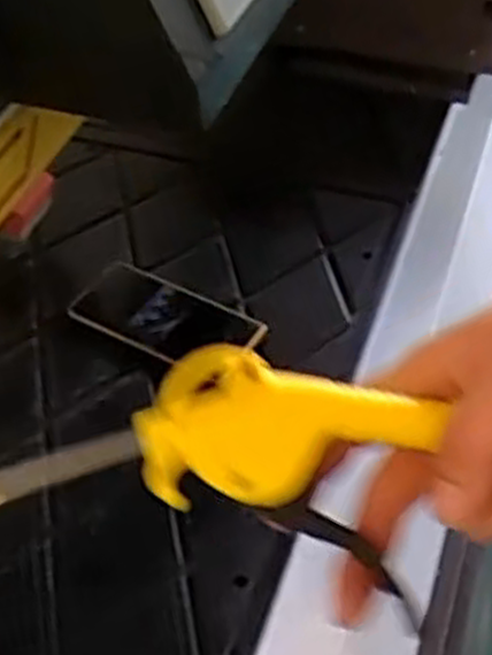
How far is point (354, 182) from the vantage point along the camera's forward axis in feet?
3.185

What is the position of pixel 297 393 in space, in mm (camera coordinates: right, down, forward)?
(19, 24, 325)

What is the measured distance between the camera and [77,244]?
907 mm

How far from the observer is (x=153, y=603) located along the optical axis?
2.035 feet

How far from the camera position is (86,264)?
0.930 metres

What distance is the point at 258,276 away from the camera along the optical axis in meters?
0.918

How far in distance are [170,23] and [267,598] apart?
14.88 inches

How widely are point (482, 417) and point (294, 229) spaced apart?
0.640 metres

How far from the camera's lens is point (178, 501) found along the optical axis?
13.05 inches

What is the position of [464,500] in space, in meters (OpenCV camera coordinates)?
(0.077, 0.061, 0.310)

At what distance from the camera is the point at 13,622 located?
2.001 ft

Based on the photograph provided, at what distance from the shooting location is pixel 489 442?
30.2 centimetres

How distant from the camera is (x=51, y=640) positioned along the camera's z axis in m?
0.605

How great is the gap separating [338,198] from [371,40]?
183mm

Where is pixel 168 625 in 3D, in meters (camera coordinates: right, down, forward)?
(-0.052, 0.204, 0.610)

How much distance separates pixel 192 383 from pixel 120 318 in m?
0.475
